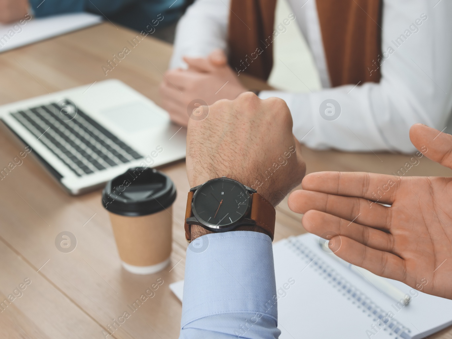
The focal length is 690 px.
The actual distance between the black plastic cup lid at 138,192 and the light blue shirt cuff at 230,276 is close to fifteen centimetres.
The object referred to as the kraft paper cup at 141,217 is roughly eleven centimetres long.
Width-wise, the light blue shirt cuff comes in at nine centimetres.
distance from the kraft paper cup at 141,217 to the laptop keyboard at 75,138 is roughly twenty-nine centimetres
